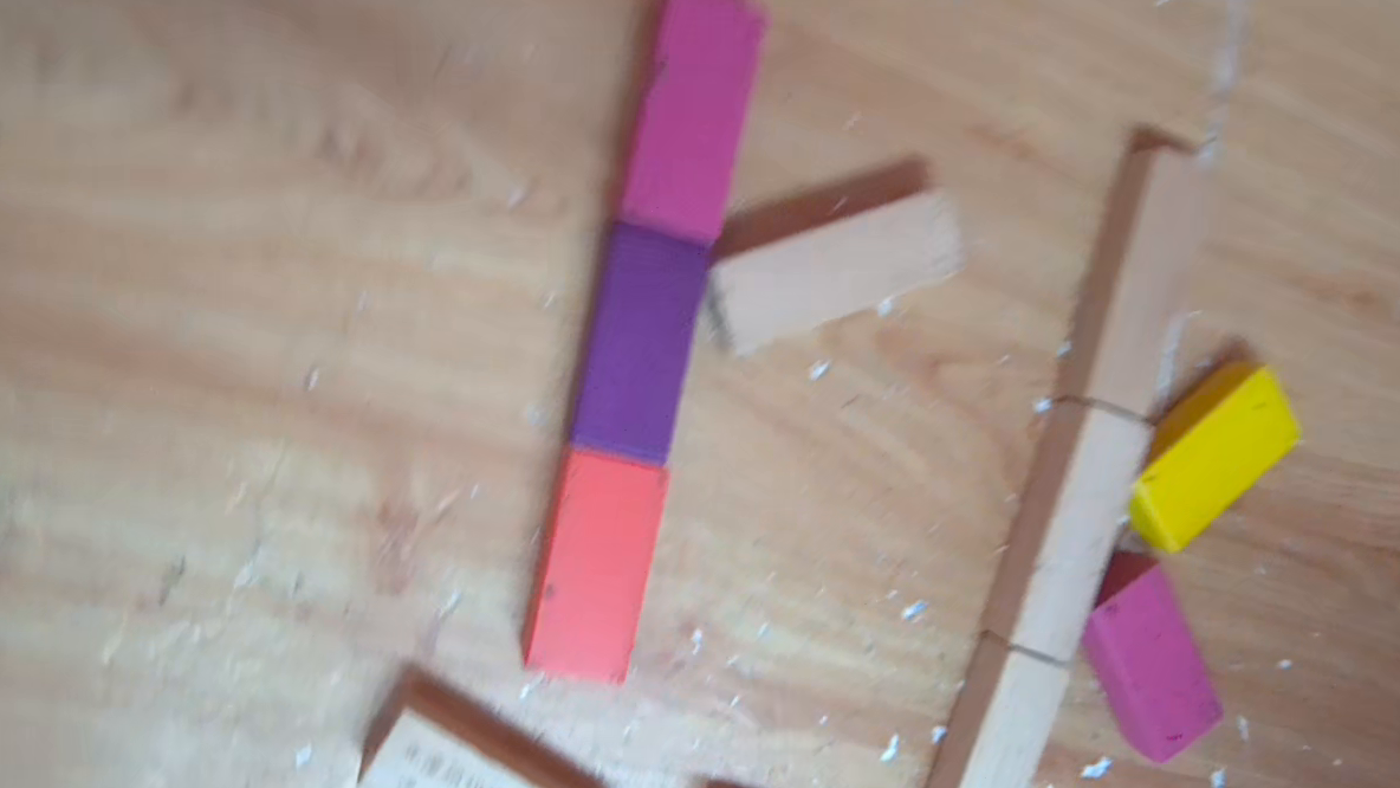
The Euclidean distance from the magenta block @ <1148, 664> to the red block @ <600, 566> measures 186 millimeters.
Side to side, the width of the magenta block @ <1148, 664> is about 33 millimeters.
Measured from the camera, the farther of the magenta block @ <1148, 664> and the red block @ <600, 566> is the magenta block.
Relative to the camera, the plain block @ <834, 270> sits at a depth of 227 millimeters.
